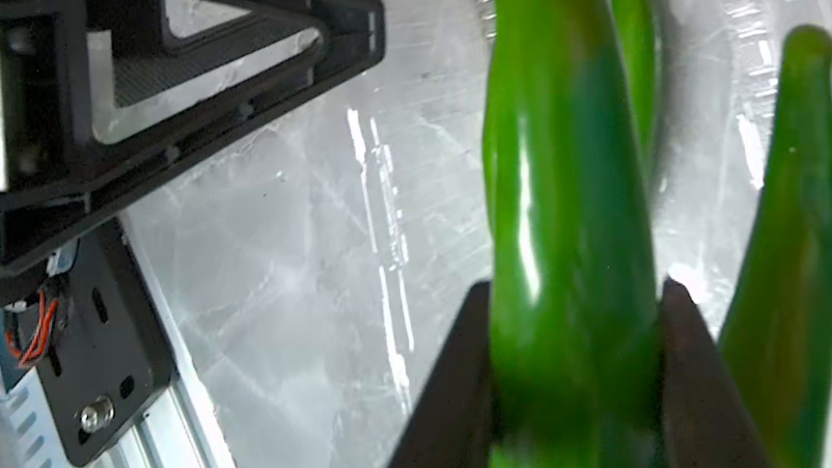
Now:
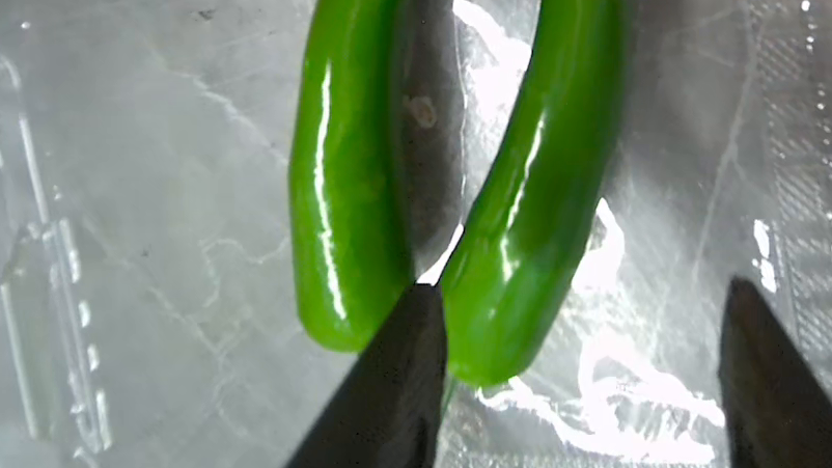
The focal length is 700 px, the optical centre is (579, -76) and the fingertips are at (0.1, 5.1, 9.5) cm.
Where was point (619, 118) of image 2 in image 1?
[666, 105]
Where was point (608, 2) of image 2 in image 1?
[646, 27]
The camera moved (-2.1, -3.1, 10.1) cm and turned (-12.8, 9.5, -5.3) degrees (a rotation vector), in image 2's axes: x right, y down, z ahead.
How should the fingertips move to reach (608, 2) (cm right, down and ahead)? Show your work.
Same point in image 1: (646, 27)
Lens distortion: small
Without the rotation = (646, 27) rotated by (12.8, -9.5, 5.3) degrees = (527, -130)
Disparity in y = -130 - 2 = -132 px
Pixels from centre = -130 - (-76) = -54 px
Depth = (focal length × move down - pixels from centre × move ahead) / disparity = (700 × (-3.1) - (-54) × 10.1) / (-132) = (-2170 - (-545.4)) / (-132) = -1624.6 / (-132) = 12.3 cm
Right of the camera = (x - centre x) × depth / focal length = (608 - 579) × 12.3 / 700 = 0.5 cm
Down from the camera = (y - centre y) × depth / focal length = (2 - (-76)) × 12.3 / 700 = 1.4 cm
From the fingertips = (right, down, depth) - fingertips = (0.5, 1.4, 12.3) - (0.1, 5.1, 9.5) = (0.4, -3.7, 2.8) cm
Would closing now pinch that exact spot? no
